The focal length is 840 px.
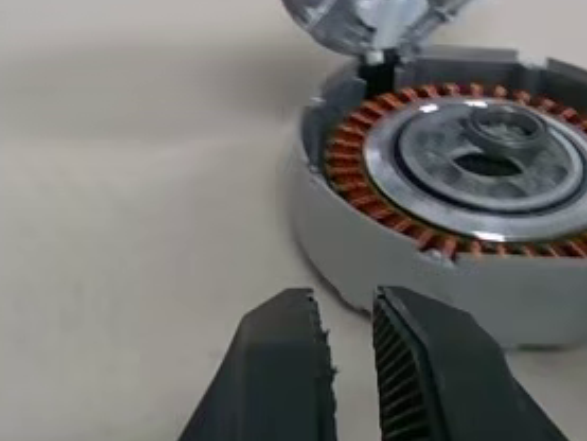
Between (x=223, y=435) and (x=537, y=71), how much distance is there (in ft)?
0.62

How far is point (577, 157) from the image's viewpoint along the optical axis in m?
0.20

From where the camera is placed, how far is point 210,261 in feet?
0.66

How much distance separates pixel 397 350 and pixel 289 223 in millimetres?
129

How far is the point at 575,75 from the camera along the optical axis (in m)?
0.23

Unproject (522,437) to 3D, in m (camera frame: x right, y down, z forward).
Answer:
(0.019, 0.018, 0.068)

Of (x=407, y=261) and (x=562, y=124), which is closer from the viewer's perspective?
(x=407, y=261)

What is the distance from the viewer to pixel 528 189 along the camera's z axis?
0.19 metres

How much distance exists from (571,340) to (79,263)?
0.371 ft

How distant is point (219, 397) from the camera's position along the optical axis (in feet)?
0.24

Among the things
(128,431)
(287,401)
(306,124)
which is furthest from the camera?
(306,124)

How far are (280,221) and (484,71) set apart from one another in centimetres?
7.1

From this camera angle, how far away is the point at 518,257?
0.542ft

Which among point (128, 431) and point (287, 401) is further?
point (128, 431)

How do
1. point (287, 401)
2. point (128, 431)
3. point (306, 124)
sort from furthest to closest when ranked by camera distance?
point (306, 124) > point (128, 431) > point (287, 401)

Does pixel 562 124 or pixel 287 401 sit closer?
pixel 287 401

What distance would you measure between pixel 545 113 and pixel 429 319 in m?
0.15

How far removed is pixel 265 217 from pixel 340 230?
41mm

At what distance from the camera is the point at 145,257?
201 millimetres

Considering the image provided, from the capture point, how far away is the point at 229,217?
216 millimetres

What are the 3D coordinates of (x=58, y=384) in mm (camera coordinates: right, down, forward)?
(-48, 34, 169)

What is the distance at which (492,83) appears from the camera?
23.4cm

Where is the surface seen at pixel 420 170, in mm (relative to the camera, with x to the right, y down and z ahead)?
(29, -11, 193)
